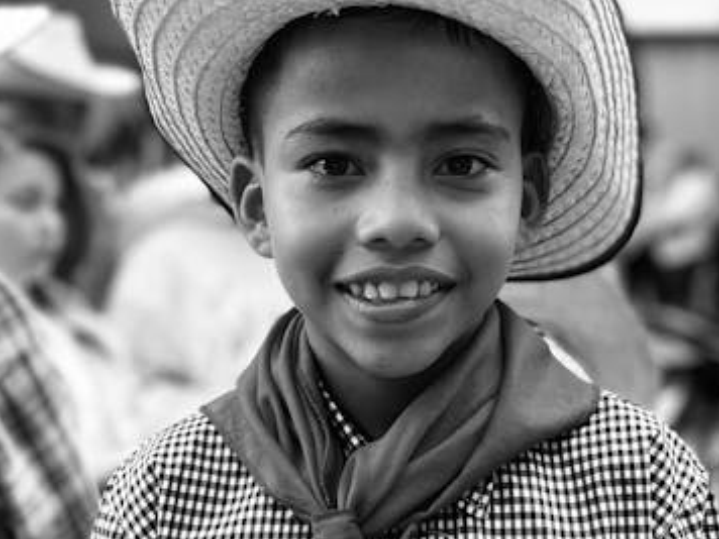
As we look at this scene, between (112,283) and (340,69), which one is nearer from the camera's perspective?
(340,69)

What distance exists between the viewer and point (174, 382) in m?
3.68

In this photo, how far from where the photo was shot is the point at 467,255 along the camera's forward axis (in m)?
1.35

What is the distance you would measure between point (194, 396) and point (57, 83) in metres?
1.06

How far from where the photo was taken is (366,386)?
1463mm

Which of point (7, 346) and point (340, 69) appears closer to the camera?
point (340, 69)

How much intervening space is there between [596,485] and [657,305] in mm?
8425

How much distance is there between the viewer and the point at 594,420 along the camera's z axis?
1.43m

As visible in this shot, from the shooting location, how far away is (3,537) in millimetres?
2041

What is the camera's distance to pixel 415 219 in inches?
51.6

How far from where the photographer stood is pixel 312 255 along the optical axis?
1365mm

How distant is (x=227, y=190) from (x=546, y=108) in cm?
37

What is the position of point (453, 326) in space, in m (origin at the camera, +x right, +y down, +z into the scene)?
(0.09, 0.05, 1.37)

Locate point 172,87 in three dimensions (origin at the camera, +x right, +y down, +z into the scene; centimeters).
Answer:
(-20, -19, 155)

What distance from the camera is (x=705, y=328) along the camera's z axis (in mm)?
7602

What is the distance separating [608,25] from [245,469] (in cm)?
59

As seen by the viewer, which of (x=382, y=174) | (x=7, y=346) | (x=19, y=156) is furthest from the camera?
(x=19, y=156)

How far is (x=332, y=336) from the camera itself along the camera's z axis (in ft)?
4.57

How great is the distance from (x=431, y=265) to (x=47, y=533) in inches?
36.3

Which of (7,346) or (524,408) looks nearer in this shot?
(524,408)

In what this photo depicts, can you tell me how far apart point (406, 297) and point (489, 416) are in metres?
0.15

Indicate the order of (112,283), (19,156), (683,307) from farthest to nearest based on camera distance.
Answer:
1. (683,307)
2. (112,283)
3. (19,156)

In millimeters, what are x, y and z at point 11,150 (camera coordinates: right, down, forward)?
(-861, -294, 3572)
